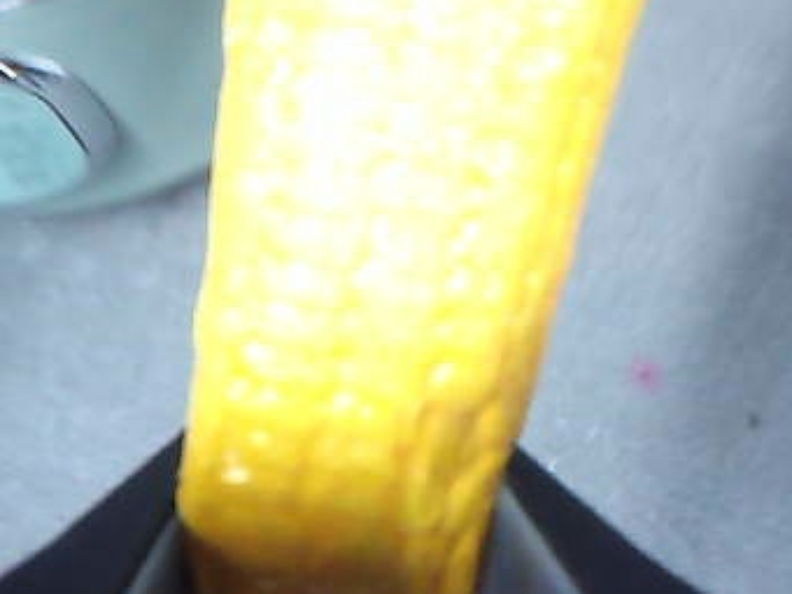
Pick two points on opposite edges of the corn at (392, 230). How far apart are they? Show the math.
Real span ≈ 3.8 cm
Opposite edges: (211, 213), (573, 248)
Span in pixels = √((573 - 211)² + (248 - 213)²) = 364 px
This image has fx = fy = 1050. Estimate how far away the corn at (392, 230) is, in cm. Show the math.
Depth = focal length × real span / span in pixels = 1050 × 3.8 / 364 = 11.0 cm
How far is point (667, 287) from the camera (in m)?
0.366
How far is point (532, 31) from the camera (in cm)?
10.0
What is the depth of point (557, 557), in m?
0.112
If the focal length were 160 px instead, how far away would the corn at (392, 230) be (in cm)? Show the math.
Depth = focal length × real span / span in pixels = 160 × 3.8 / 364 = 1.7 cm
